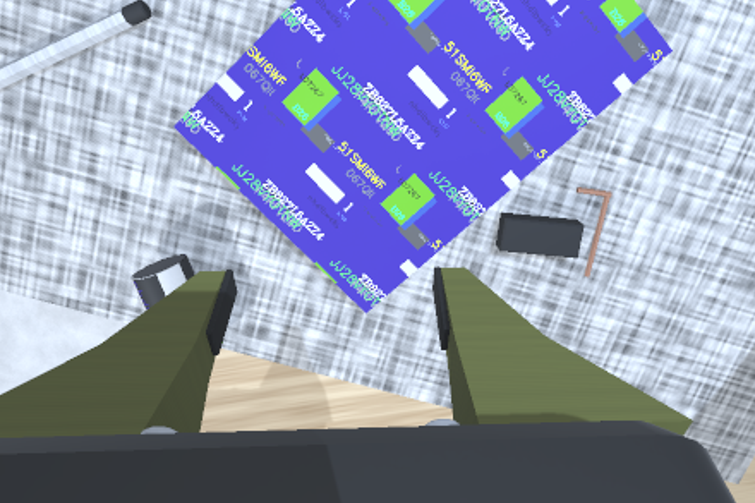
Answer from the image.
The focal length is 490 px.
1. How much approach distance remains between the fingertips and the block at [539, 236]? A rough figure will do.
Approx. 14cm.
2. How far away is the hex key at [599, 224] from the hand's fingertips? A rough figure will do.
Approx. 24cm.
3. Is the block at [539, 236] on the gripper's right or left side?
Right.
4. hmm, the pencil at [62, 47]... left of my hand or right?
Left.
